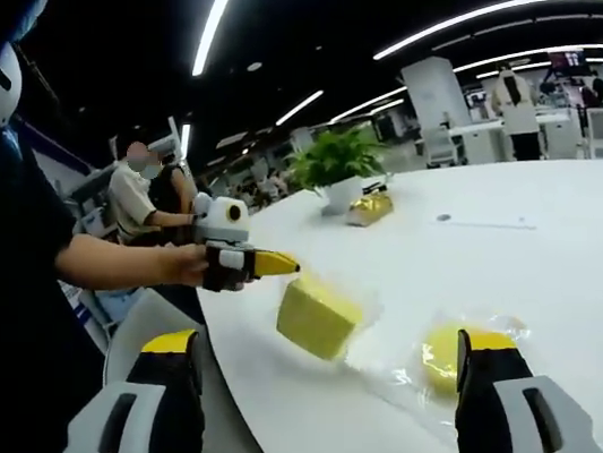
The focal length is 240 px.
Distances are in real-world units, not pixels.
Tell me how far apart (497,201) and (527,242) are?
0.243m

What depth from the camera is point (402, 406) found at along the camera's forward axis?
0.180 m

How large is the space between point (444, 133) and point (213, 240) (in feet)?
11.055

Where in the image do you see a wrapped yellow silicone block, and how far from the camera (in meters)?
(318, 316), 0.235 meters

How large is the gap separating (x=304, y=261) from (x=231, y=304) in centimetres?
23.3

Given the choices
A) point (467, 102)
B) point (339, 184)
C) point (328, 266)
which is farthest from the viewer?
point (467, 102)

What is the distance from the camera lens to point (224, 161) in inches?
208.21

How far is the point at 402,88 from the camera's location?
15.223 ft

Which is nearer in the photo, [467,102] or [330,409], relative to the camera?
[330,409]

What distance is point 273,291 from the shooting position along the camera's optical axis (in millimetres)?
557

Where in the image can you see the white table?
(552, 233)

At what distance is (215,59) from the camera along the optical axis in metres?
2.656

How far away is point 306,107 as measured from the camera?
5052 millimetres

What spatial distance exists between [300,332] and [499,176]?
33.28 inches

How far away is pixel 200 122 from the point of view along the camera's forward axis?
4.297 m

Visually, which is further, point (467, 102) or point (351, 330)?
point (467, 102)

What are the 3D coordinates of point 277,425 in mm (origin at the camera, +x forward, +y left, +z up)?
(212, 36, -236)

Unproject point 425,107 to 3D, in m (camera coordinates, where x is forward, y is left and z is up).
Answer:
(4.356, -2.714, 2.719)

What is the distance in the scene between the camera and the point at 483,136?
2.139 meters
